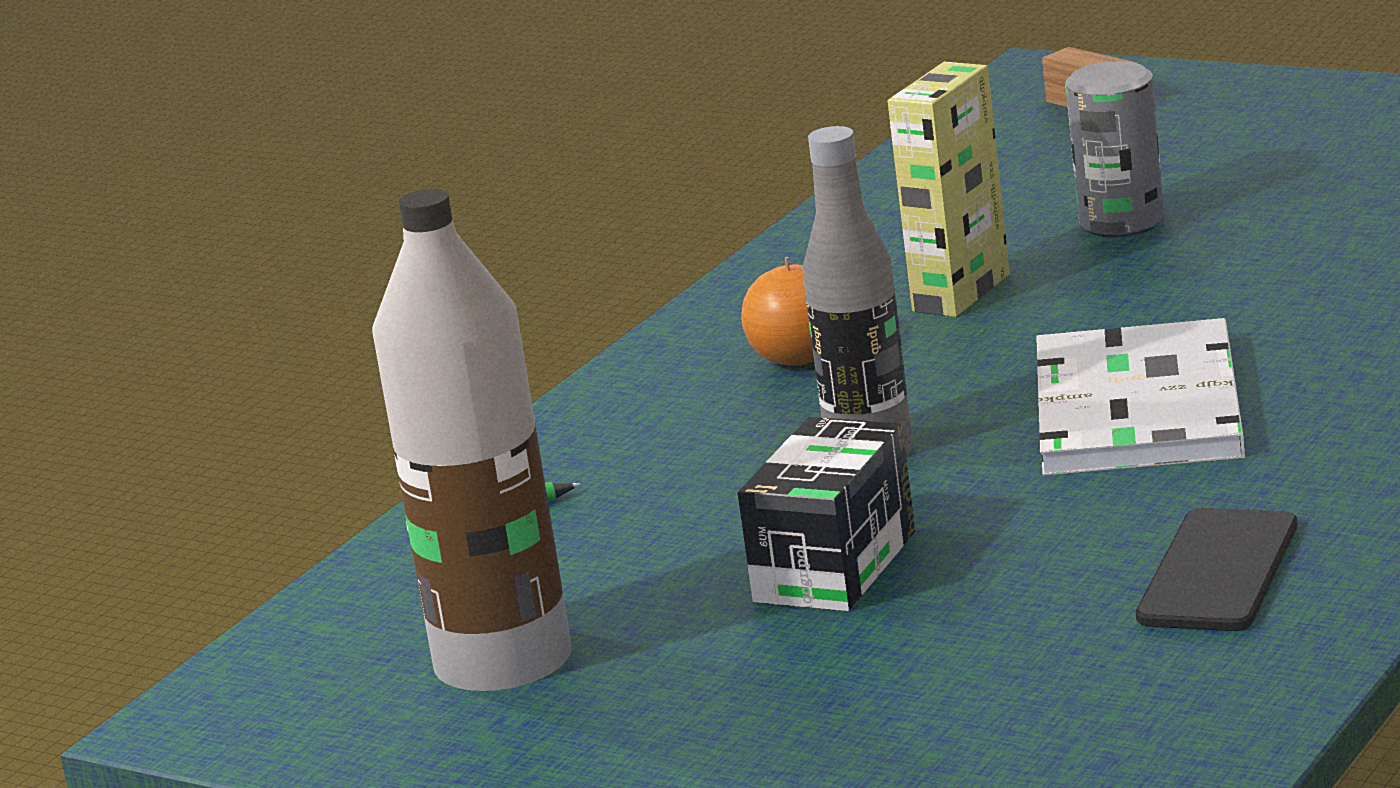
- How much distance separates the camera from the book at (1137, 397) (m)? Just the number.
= 2.52
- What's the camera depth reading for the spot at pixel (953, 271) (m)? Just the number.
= 2.72
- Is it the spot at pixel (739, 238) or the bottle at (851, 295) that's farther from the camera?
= spot at pixel (739, 238)
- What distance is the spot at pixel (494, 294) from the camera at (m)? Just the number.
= 2.22
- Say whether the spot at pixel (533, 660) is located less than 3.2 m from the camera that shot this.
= yes
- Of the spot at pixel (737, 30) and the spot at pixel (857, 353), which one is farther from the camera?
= spot at pixel (737, 30)
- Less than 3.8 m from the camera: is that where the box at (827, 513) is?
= yes
